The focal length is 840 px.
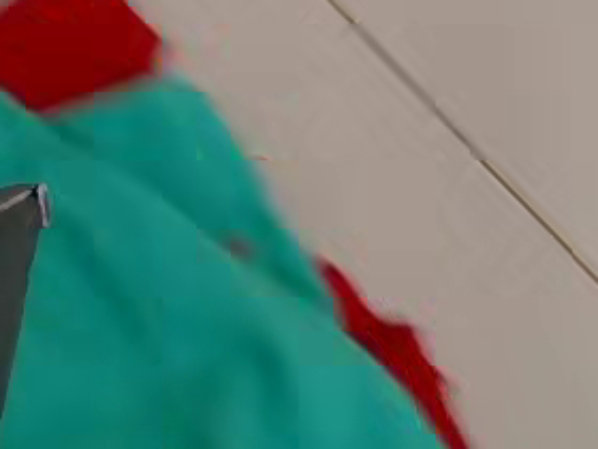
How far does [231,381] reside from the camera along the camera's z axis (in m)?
0.214

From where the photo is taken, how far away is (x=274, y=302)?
22.8cm

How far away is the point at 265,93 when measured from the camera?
0.267 meters

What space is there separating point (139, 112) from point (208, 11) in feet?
0.184

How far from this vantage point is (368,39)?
29.6 cm

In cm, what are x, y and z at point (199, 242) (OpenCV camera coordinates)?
(-2.6, 0.4, 22.2)

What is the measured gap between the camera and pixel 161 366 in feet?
0.685

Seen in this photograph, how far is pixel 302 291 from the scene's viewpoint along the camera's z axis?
0.240 meters

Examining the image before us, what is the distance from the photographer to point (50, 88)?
0.755ft

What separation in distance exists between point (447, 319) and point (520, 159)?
77 millimetres

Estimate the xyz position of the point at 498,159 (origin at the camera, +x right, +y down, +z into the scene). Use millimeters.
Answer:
(72, -24, 303)

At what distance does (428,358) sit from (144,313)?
3.53 inches

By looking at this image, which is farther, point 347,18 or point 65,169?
point 347,18

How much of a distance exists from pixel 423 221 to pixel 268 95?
66 millimetres

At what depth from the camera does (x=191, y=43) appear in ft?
0.856

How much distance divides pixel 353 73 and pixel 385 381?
0.109m

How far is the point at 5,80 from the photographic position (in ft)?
0.740

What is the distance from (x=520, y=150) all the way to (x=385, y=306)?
9.4cm

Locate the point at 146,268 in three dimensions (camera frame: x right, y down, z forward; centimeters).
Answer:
(-3.9, 1.1, 21.4)
